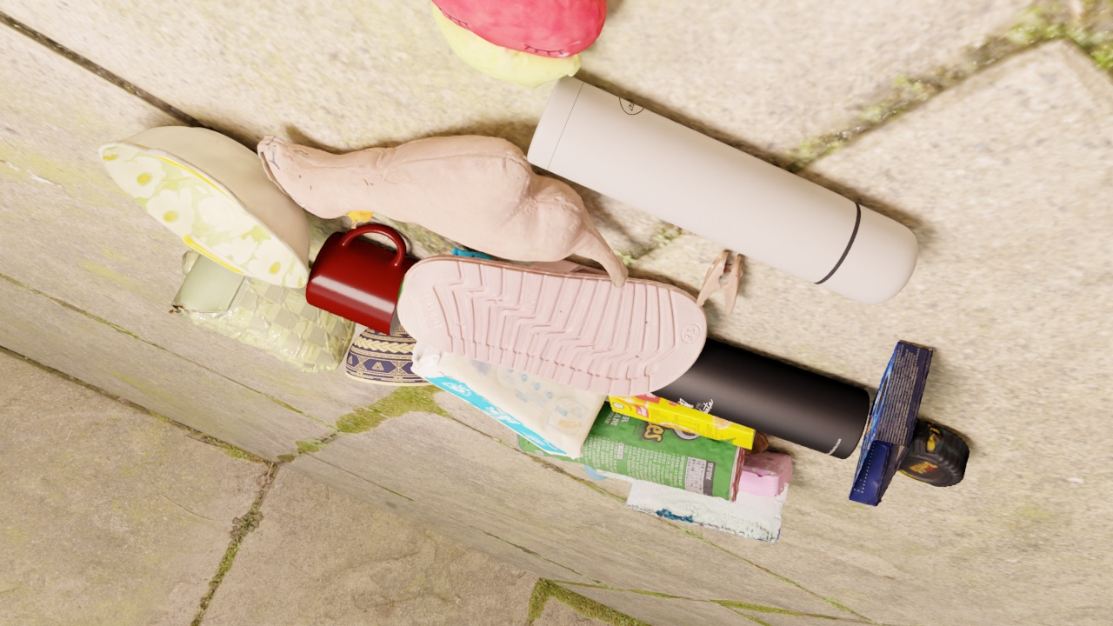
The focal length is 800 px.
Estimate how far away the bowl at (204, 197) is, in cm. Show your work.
Edges: (126, 138), (305, 283)
True size parallel to the image plane ≈ 19.7 cm
Size in pixels = √((305 - 126)² + (283 - 138)²) = 230 px
Depth = focal length · true size / size in pixels = 800 · 19.7 / 230 = 68.5 cm
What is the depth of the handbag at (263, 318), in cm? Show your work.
Edges: (184, 279), (348, 348)
True size parallel to the image plane ≈ 18.9 cm
Size in pixels = √((348 - 184)² + (348 - 279)²) = 178 px
Depth = focal length · true size / size in pixels = 800 · 18.9 / 178 = 84.9 cm
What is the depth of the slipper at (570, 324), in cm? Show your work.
Edges: (396, 308), (703, 347)
True size parallel to the image plane ≈ 24.6 cm
Size in pixels = √((703 - 396)² + (347 - 308)²) = 309 px
Depth = focal length · true size / size in pixels = 800 · 24.6 / 309 = 63.7 cm
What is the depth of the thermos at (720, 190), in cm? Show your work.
Edges: (541, 116), (910, 274)
True size parallel to the image plane ≈ 22.8 cm
Size in pixels = √((910 - 541)² + (274 - 116)²) = 401 px
Depth = focal length · true size / size in pixels = 800 · 22.8 / 401 = 45.5 cm
